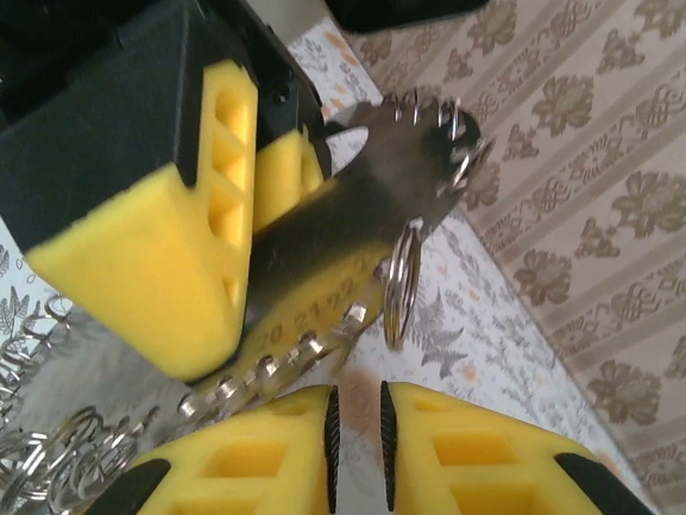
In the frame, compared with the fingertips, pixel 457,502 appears lower.
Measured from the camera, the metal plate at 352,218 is 4.0 in away.
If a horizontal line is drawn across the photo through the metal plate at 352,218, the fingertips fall below it.
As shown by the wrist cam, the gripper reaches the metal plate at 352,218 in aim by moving up.
